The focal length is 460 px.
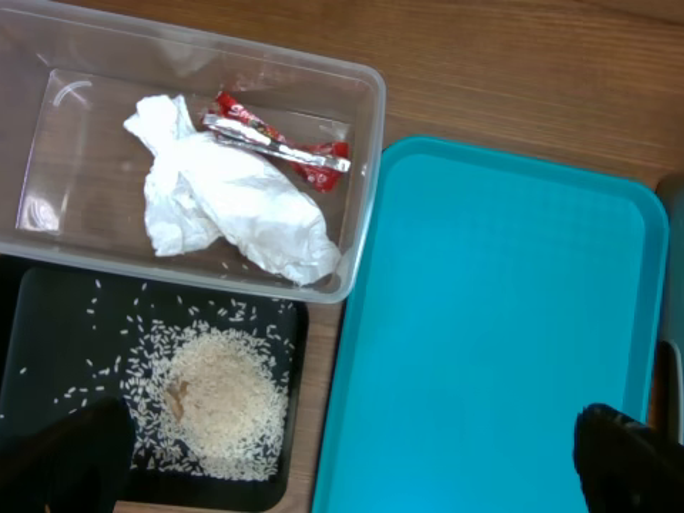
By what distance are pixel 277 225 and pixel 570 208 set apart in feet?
0.96

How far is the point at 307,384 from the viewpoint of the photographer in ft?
1.41

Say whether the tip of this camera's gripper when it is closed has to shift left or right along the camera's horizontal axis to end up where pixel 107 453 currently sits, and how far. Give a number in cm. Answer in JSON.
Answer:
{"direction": "left", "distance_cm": 4.6}

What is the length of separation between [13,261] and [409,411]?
378 mm

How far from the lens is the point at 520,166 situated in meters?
0.45

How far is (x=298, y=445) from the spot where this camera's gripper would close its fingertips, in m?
0.36

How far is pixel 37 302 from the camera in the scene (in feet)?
1.37

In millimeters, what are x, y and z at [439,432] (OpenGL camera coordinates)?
(93, -167, -434)

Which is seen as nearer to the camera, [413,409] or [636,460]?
[636,460]

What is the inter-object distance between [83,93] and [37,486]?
453 millimetres

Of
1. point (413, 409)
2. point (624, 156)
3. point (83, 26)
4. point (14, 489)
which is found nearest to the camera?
point (14, 489)

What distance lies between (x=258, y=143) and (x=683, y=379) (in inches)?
17.61

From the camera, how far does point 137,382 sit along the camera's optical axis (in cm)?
41.7

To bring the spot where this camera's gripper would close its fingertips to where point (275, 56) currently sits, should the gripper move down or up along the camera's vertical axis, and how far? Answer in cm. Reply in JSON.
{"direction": "up", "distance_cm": 19.0}

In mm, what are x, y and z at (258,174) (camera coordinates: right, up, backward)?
(-74, 73, -414)

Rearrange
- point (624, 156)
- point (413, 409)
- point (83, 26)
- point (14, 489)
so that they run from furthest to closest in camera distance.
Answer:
point (624, 156)
point (413, 409)
point (83, 26)
point (14, 489)

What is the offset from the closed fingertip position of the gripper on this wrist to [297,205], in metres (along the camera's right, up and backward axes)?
(-0.042, 0.079, -0.319)

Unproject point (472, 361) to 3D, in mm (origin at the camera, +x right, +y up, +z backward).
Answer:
(126, -101, -441)

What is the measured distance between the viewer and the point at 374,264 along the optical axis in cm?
44.1

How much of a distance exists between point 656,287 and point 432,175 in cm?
24.8

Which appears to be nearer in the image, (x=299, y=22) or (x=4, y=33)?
(x=4, y=33)

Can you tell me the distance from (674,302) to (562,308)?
10.6cm

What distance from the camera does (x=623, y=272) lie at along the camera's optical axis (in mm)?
457

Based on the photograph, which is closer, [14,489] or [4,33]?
[14,489]

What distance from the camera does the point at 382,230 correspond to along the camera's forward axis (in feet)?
1.46

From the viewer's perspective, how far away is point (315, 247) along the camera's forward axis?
15.90 inches

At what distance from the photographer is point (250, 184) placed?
1.346 feet
